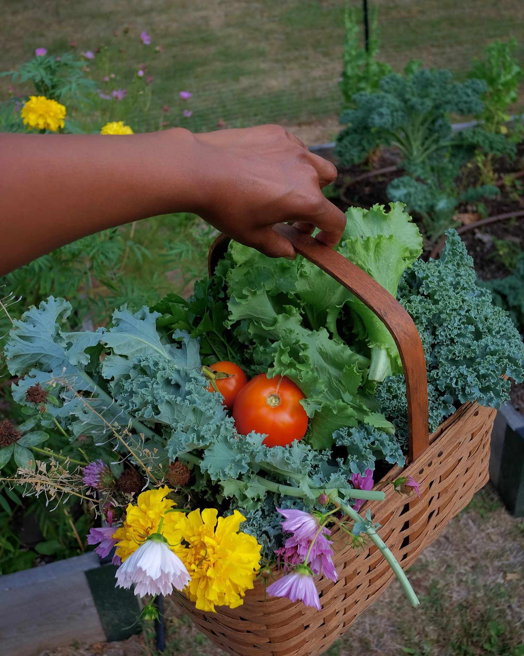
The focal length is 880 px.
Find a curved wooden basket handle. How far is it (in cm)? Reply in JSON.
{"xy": [382, 312], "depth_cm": 77.7}
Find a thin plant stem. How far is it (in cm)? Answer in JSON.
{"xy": [382, 551], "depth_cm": 75.5}
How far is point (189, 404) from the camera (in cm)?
82.6
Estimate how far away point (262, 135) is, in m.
0.769
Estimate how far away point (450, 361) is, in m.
0.915
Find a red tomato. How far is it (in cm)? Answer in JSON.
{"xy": [271, 410], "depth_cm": 84.6}
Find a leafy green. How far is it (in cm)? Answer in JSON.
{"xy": [384, 266], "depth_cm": 95.3}
